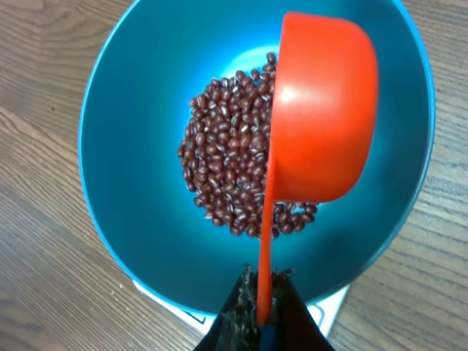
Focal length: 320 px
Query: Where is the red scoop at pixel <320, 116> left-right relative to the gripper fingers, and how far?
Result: 1.4 cm to the right.
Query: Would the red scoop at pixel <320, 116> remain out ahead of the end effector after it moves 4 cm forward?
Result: No.
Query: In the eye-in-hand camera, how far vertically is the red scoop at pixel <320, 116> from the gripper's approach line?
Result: 4.8 cm up.
